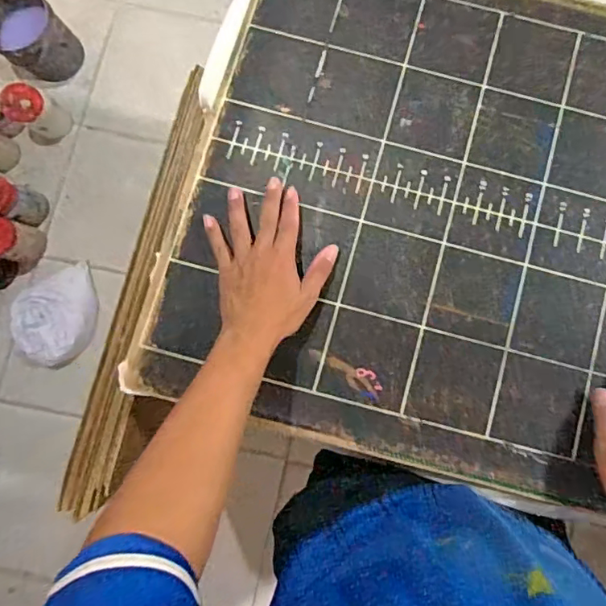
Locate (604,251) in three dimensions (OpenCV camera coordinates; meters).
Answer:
(0.355, -0.059, 0.532)

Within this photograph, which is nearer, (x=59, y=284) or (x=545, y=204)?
(x=545, y=204)

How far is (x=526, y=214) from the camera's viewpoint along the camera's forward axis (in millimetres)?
548

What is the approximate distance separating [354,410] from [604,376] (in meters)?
0.286

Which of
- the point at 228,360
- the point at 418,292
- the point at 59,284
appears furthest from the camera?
the point at 59,284

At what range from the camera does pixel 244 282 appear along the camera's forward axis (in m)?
0.559

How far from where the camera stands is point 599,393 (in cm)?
51.5

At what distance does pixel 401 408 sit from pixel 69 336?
3.962ft

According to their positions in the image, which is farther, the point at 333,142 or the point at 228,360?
the point at 333,142

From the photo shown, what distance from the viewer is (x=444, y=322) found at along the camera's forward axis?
559 mm

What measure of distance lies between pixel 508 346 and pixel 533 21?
40.1 cm

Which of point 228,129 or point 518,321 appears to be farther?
point 228,129

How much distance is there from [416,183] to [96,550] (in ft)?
1.457

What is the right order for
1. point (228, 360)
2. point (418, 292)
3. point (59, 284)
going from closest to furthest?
point (228, 360), point (418, 292), point (59, 284)

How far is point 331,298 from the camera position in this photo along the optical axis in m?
0.583

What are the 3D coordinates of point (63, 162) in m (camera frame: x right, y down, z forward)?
(-0.677, -0.427, 1.645)

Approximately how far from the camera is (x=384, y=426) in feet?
1.868

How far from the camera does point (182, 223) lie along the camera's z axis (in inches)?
24.47

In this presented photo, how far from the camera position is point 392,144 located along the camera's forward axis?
22.91 inches

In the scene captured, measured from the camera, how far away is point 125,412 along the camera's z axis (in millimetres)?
708

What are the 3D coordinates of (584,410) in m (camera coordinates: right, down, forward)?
(0.318, 0.121, 0.528)

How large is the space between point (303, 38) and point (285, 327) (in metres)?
0.357

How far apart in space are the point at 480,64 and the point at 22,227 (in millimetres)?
1375
